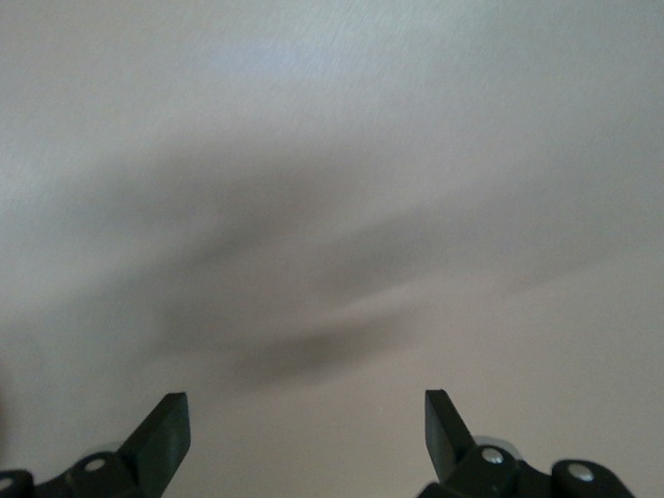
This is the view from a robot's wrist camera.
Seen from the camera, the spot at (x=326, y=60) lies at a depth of 0.182 m.
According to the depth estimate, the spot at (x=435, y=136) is 0.197 m from the camera.
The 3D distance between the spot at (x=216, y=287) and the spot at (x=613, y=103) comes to 0.224 m.
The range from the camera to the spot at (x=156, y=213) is 0.198 m.
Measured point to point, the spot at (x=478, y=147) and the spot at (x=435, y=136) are 0.024 m apart.
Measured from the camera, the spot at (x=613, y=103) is 0.200 m away.
